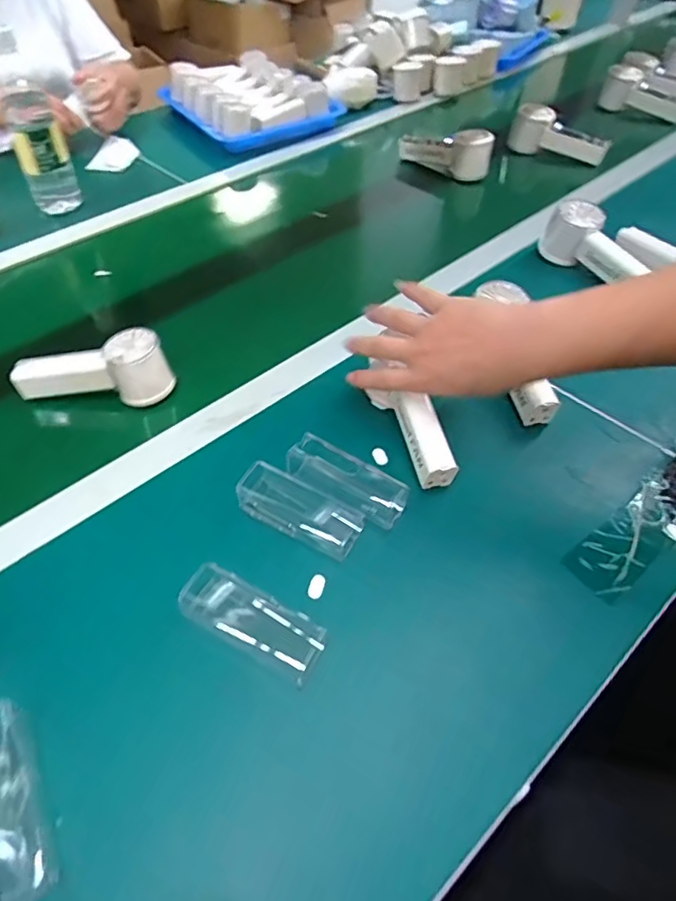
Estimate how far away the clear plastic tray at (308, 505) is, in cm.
44.4
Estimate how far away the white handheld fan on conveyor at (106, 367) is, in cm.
54.8
